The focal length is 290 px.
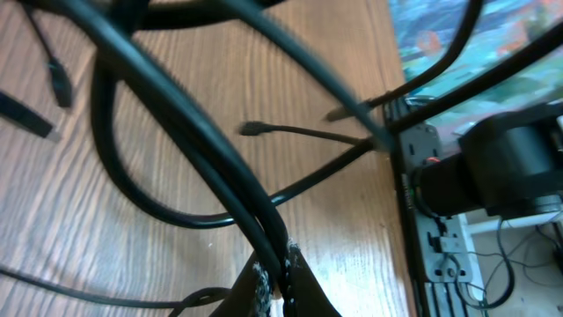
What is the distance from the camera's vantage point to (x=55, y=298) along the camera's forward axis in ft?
0.682

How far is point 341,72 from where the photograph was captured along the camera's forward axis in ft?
1.353

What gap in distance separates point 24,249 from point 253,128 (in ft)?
0.726

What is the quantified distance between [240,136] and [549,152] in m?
0.269

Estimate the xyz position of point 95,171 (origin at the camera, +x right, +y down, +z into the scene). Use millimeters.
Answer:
(-164, 11, 249)

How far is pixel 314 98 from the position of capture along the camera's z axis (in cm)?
37.4

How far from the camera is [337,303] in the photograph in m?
0.282

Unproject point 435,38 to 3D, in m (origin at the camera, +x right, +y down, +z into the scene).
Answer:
(0.462, -0.363, 0.853)

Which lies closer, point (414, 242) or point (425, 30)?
point (414, 242)

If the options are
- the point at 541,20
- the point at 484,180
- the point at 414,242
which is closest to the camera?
the point at 484,180

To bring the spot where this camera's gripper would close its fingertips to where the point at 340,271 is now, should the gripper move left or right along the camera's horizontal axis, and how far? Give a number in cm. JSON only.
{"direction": "right", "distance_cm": 6.2}

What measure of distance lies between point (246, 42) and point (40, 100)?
0.747ft

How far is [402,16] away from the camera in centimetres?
78.2

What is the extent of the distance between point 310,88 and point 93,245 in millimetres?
290

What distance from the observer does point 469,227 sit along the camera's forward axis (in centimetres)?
145.0

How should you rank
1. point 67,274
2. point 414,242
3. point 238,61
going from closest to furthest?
point 67,274, point 414,242, point 238,61

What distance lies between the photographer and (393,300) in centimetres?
30.5

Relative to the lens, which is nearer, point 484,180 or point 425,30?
point 484,180

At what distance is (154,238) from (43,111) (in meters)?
0.151

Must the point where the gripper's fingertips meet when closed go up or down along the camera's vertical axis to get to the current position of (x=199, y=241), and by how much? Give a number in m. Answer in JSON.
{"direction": "down", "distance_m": 0.041}

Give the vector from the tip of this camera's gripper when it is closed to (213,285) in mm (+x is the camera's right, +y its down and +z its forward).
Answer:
(-59, 77, 153)

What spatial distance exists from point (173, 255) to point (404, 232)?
25.8 centimetres

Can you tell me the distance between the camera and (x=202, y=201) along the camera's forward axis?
272 millimetres

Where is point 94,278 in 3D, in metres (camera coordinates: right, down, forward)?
(-0.146, 0.093, 0.220)

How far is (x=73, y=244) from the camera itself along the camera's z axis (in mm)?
224

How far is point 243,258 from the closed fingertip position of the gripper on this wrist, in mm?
184
